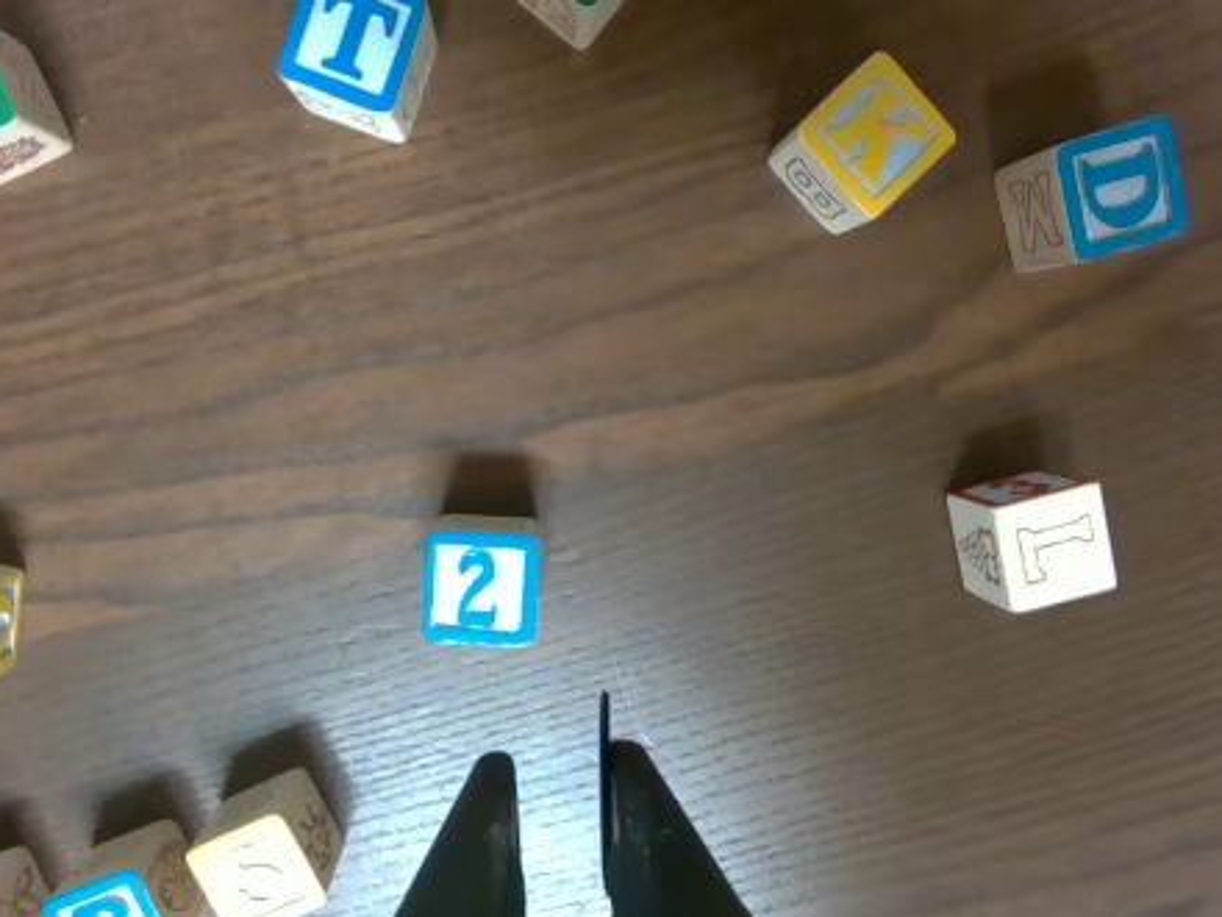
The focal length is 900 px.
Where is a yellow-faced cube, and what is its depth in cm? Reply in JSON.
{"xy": [848, 162], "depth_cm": 22.5}
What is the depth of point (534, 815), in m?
0.279
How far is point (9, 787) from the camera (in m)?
0.274
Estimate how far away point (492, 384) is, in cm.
26.1
